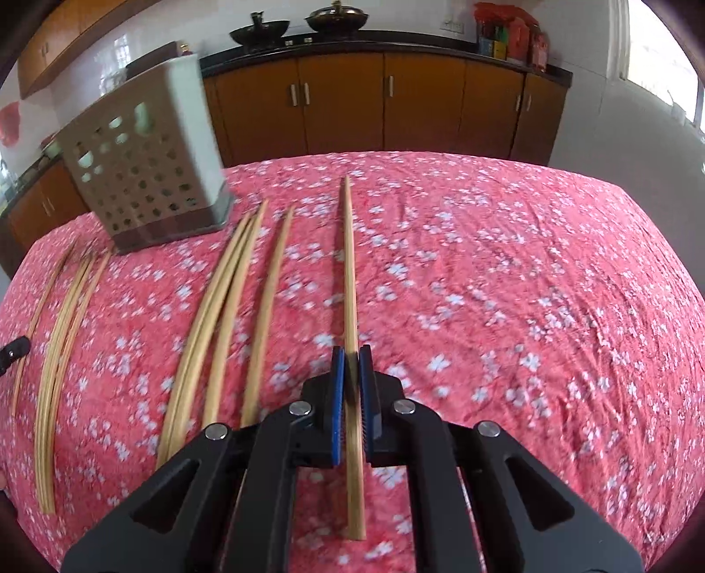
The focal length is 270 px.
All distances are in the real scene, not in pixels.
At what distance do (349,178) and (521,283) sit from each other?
173mm

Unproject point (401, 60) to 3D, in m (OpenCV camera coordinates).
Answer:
(0.217, -0.992, 0.872)

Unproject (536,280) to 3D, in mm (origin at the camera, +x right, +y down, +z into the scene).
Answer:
(129, -4, 158)

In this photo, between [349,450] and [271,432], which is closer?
[271,432]

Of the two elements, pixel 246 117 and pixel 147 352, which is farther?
pixel 246 117

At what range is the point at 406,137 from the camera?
119.4cm

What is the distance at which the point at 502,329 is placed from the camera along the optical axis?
0.444 feet

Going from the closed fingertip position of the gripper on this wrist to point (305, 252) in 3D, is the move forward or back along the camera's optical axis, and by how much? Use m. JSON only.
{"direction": "forward", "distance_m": 0.049}

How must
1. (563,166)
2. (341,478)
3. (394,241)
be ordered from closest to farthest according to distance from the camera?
(341,478), (394,241), (563,166)

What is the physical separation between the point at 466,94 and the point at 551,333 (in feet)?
4.53

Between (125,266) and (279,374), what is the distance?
18.7 centimetres

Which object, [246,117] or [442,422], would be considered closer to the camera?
[442,422]

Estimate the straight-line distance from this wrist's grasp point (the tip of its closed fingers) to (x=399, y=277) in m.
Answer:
0.06

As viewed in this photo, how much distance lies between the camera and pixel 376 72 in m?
0.92

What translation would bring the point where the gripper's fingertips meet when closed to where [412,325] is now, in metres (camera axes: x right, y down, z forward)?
(0.031, -0.016, 0.011)

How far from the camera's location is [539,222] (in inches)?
7.94

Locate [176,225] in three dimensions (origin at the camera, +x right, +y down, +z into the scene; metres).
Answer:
(-0.144, -0.050, 0.186)

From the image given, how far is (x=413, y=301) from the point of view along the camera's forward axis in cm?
15.1

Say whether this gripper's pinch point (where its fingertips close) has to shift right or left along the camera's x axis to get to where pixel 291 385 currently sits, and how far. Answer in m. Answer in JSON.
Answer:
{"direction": "left", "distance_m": 0.030}

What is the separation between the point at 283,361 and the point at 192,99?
182 millimetres

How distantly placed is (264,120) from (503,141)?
1.27 metres

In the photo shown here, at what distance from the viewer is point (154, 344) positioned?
0.436 ft

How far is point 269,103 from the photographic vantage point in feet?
3.17

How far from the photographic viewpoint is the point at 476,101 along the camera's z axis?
1030 millimetres

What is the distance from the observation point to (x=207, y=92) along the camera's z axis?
84.6cm

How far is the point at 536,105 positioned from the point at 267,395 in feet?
5.76

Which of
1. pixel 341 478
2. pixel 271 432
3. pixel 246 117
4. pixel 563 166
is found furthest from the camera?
pixel 563 166
